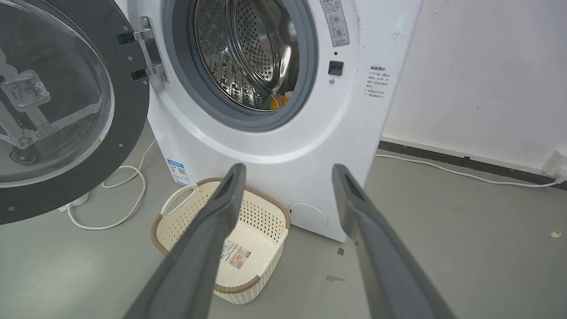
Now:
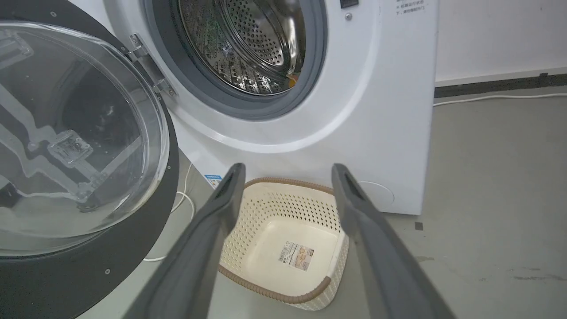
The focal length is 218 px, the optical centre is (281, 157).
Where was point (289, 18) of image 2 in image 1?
[288, 47]
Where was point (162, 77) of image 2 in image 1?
[159, 62]
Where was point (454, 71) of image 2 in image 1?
[404, 133]
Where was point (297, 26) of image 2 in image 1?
[293, 55]
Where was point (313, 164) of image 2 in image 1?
[272, 179]
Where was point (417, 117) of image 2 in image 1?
[359, 168]
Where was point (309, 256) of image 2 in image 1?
[245, 257]
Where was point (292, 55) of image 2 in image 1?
[281, 75]
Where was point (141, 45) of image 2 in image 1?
[149, 28]
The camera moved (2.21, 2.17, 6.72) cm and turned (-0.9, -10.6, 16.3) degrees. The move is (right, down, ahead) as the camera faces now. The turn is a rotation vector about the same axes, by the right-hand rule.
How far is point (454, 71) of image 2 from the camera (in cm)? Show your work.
Match in image 1: (404, 133)
Lens distortion: too large to triangulate
Depth ≈ 72.7 cm
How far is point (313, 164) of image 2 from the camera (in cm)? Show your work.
Match in image 1: (272, 179)
Lens distortion: small
Corrected for the turn = (272, 179) rotated by (0.9, 10.6, -16.3) degrees = (318, 172)
Parallax in y = 172 - 164 = 8 px, too small to triangulate
Depth ≈ 48.8 cm
